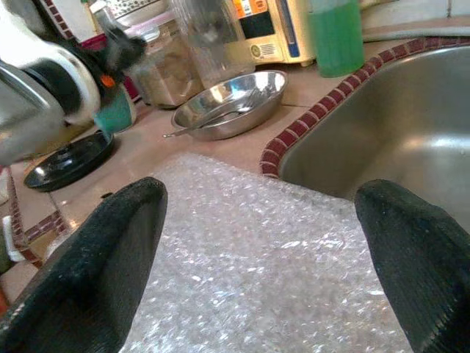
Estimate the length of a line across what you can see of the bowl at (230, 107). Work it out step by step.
Actual size ≈ 14.3 cm
Edge pixels: (178, 129), (285, 86)
Apparent size = sqrt((285 - 178)^2 + (129 - 86)^2) = 115 px
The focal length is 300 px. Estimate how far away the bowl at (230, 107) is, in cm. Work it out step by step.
Distance = focal length * actual size / apparent size = 300 * 14.3 / 115 = 37.3 cm
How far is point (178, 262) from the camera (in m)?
0.191
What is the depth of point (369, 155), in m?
0.408
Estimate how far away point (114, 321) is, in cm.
6.4
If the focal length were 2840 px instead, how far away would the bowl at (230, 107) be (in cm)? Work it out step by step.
Distance = focal length * actual size / apparent size = 2840 * 14.3 / 115 = 353.1 cm
